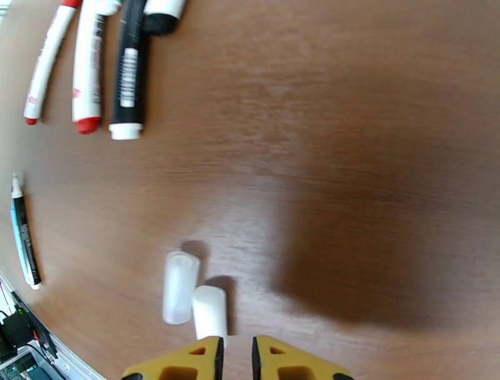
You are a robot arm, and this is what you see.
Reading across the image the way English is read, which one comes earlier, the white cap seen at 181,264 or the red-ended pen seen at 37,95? the red-ended pen
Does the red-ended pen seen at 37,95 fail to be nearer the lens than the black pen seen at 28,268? no
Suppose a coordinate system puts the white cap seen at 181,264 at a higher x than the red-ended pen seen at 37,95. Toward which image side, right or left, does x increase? right
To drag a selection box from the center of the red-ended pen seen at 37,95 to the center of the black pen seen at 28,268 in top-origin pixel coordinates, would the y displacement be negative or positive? positive
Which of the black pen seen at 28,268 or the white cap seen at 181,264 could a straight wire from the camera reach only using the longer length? the black pen
